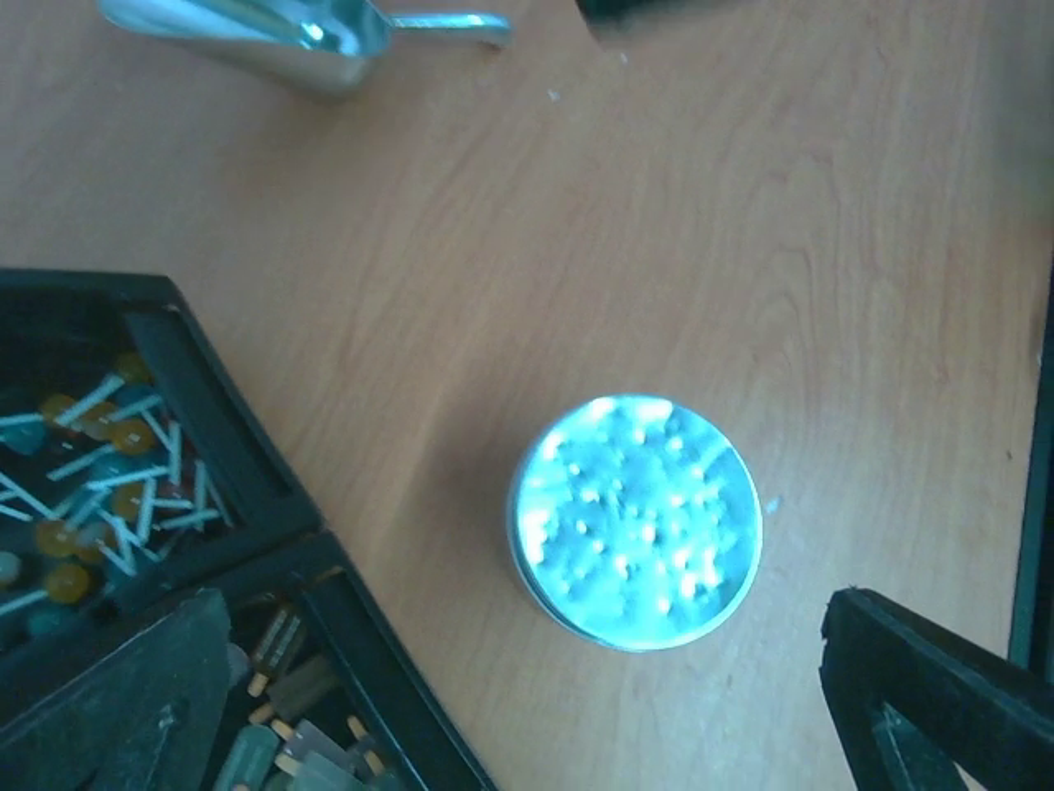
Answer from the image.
Which is at a greater distance from the camera, the round silver lid or the silver metal scoop?
a: the round silver lid b: the silver metal scoop
b
Any idea how wide the round silver lid is?
a: 6 in b: 2 in c: 13 in d: 3 in
d
Estimate, in the real 3D scene, the distance from the round silver lid @ (634, 511) to the silver metal scoop @ (317, 45).
a: 16 in b: 6 in c: 9 in
c
